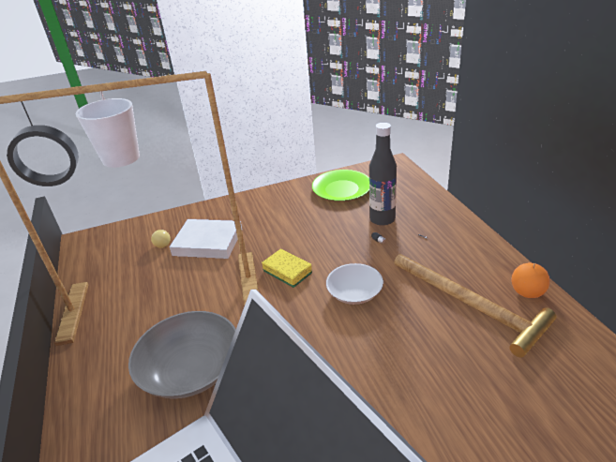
When you look at this picture and think about how far things are from the camera, which would you say is nearer, the surface at [212, 368] or the ball at pixel [160, 238]? Reply in plain English.
Answer: Of the ball at pixel [160, 238] and the surface at [212, 368], the one nearer the lens is the surface at [212, 368].
Depth check: which is nearer the camera, the surface at [64, 335] or the surface at [207, 81]? Reply in plain English.
Answer: Of the surface at [207, 81] and the surface at [64, 335], the one nearer the lens is the surface at [207, 81].
Please tell me whether the bowl at pixel [181, 354] or the surface at [510, 111] is farther from the camera. Reply in plain English.
Answer: Of the bowl at pixel [181, 354] and the surface at [510, 111], the one sitting further away is the surface at [510, 111].
What's the camera's distance to the surface at [204, 245]? Reply in plain English.
Answer: The distance between the lens and the surface at [204, 245] is 1.073 m.
distance from camera to the surface at [435, 282]? Reply in plain English.
Answer: From the lens, the surface at [435, 282] is about 0.927 m away.
Tell me the distance from the camera to the surface at [142, 362]. Reply in plain English.
Answer: The depth of the surface at [142, 362] is 0.821 m.
Using depth, how far is the ball at pixel [160, 238] from the bowl at pixel [181, 354]? Reply in plain English.
Answer: In the real scene, the ball at pixel [160, 238] and the bowl at pixel [181, 354] are separated by 0.326 m, point to point.
